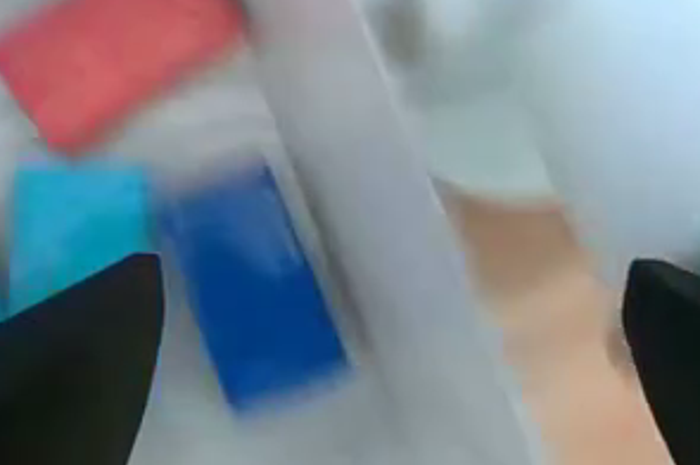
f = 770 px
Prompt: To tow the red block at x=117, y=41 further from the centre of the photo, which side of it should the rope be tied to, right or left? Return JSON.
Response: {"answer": "left"}

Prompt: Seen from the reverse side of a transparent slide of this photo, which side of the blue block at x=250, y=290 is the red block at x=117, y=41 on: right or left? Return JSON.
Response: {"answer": "right"}

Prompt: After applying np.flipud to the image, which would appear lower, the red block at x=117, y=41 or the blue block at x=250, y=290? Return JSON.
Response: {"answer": "the red block"}

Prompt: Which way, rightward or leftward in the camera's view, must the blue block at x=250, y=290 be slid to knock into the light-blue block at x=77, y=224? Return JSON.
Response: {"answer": "leftward"}

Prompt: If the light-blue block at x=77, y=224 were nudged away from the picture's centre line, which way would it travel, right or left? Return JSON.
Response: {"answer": "left"}

